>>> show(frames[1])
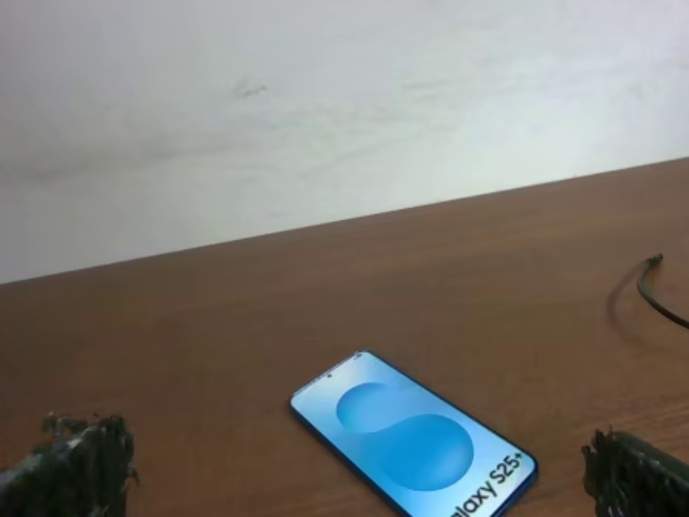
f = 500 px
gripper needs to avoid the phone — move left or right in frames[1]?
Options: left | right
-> left
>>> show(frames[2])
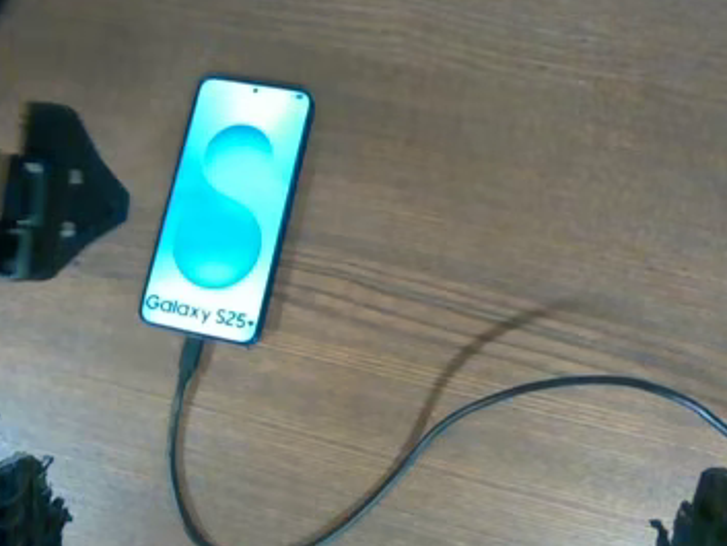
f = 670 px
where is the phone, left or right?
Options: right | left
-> left
